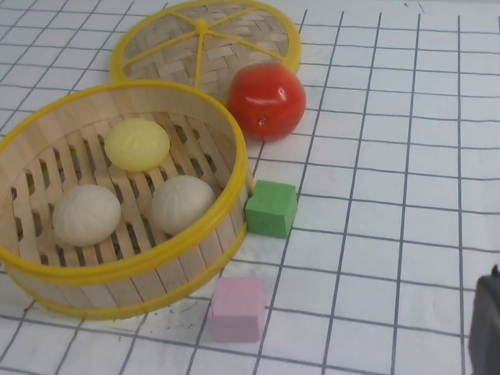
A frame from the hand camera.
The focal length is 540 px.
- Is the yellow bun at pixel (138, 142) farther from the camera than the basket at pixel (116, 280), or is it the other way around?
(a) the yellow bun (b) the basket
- (a)
